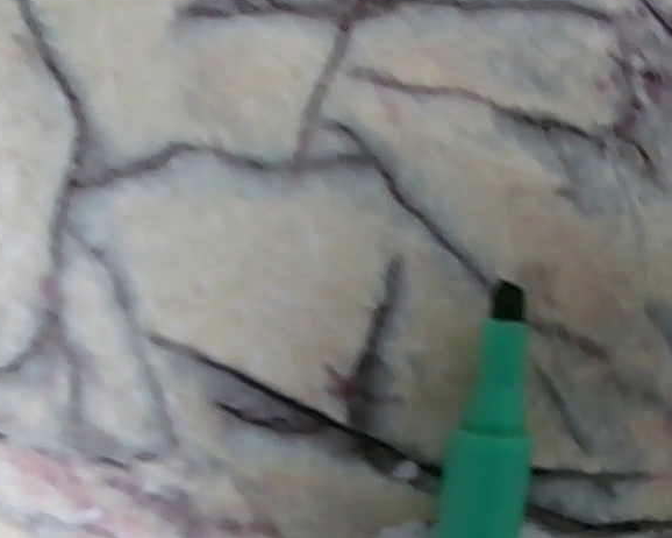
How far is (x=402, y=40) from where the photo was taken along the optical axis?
14.8 cm

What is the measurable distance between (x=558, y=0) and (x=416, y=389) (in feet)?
0.269

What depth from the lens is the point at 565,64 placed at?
0.147 meters

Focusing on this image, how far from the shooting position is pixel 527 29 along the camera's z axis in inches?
5.81

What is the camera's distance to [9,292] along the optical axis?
145 millimetres

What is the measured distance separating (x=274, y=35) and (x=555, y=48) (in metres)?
0.056

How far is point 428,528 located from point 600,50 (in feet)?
0.323

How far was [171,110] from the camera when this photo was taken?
0.148 metres

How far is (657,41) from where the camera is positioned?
0.147 meters

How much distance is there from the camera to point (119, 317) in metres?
0.144

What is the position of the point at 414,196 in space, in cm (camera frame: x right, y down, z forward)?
(1.4, -1.3, 14.5)

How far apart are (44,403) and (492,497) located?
0.279 ft

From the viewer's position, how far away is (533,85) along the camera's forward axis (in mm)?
146

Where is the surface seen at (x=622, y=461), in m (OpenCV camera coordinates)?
(0.055, 0.037, 0.140)

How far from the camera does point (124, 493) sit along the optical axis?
141 millimetres

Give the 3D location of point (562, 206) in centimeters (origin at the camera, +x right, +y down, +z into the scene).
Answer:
(4.3, -1.1, 14.4)

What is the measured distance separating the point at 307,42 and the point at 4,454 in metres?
0.101

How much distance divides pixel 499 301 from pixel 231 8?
3.02 inches
